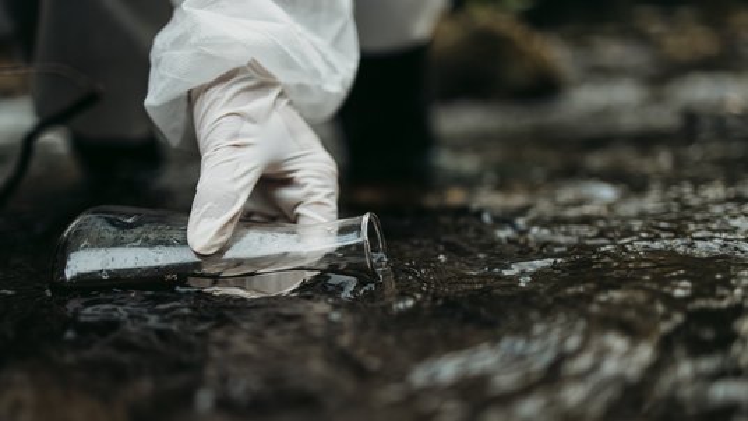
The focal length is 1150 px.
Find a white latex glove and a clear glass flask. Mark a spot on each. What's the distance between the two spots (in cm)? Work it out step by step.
White latex glove: at (256, 159), depth ~ 59.6 cm
Clear glass flask: at (173, 259), depth ~ 57.1 cm
Offset across the image ~ 6.4 cm
Depth offset = 59.6 - 57.1 = 2.5 cm
Distance = sqrt(offset across the image**2 + depth offset**2) = sqrt(6.4**2 + 2.5**2) = 6.9 cm
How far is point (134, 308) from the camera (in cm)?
55.4
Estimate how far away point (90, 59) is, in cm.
85.1
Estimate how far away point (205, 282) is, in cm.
57.4
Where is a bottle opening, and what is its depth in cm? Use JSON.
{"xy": [374, 243], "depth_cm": 59.0}
